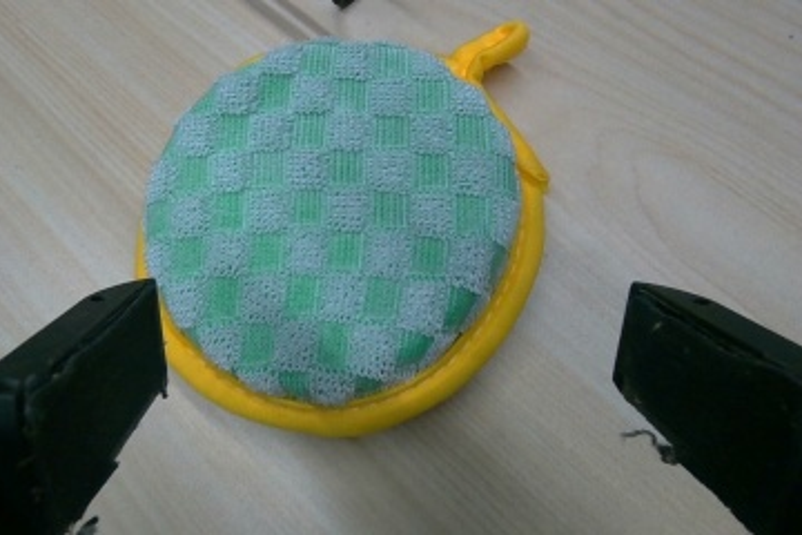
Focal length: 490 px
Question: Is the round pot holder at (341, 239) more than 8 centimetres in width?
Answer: Yes

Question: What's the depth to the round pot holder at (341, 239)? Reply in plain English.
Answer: The round pot holder at (341, 239) is at a depth of 12.6 centimetres.

